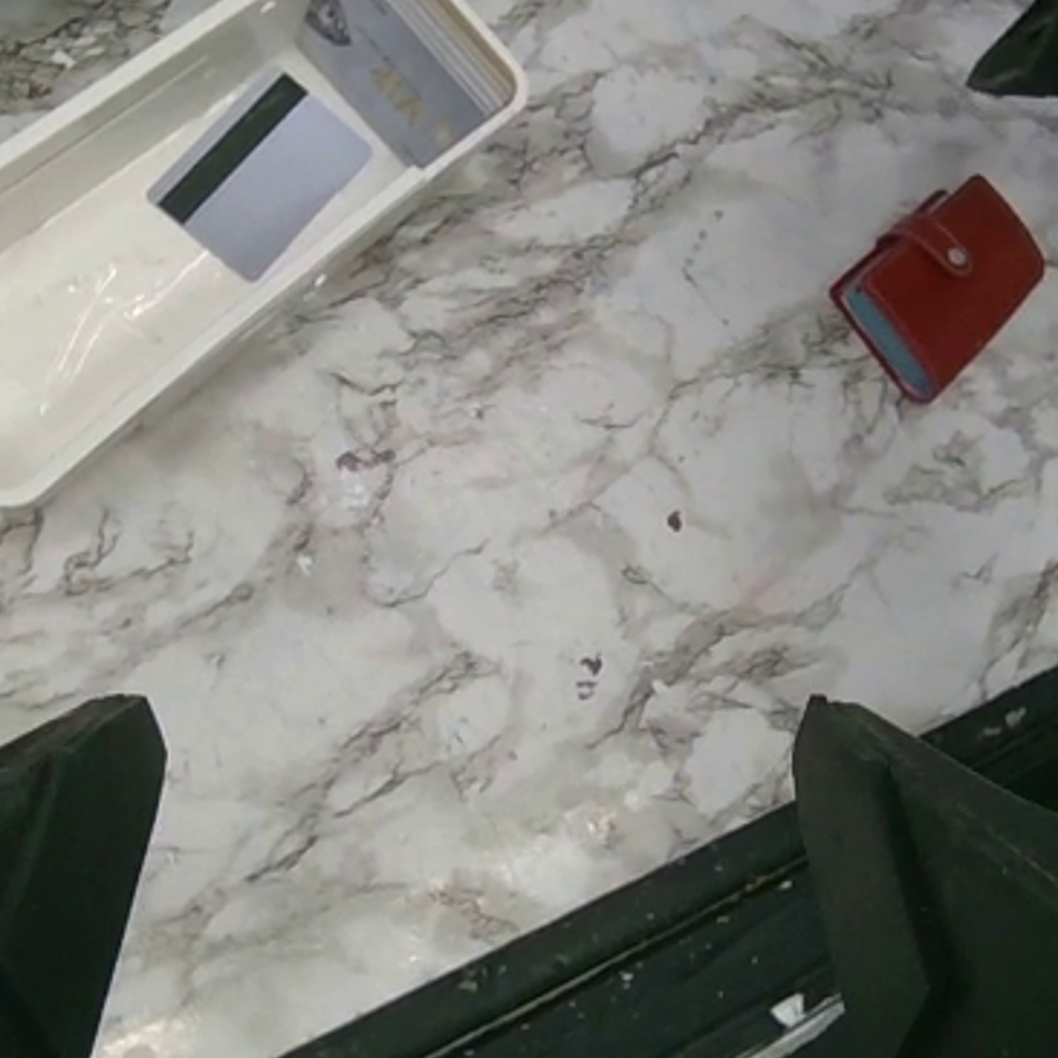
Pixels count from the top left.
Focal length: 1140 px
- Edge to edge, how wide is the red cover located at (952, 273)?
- 76 millimetres
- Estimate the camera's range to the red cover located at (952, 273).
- 565 millimetres
